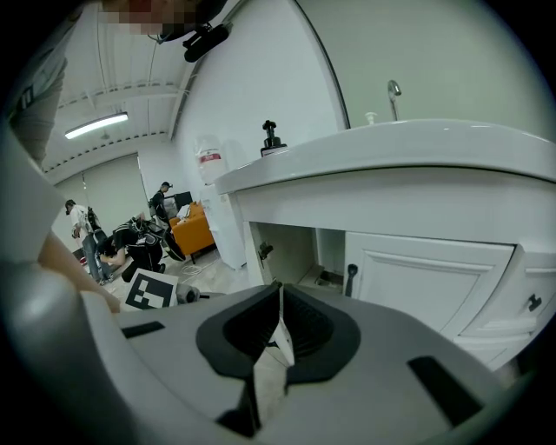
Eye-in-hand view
Can you measure the orange sofa near (x=192, y=227) to pixel (x=218, y=196)?
around 737 mm

Pixel (x=260, y=190) and pixel (x=255, y=231): which is further from the camera?
pixel (x=255, y=231)

Is it pixel (x=259, y=149) or pixel (x=372, y=242) that's farther from the camera?
pixel (x=259, y=149)

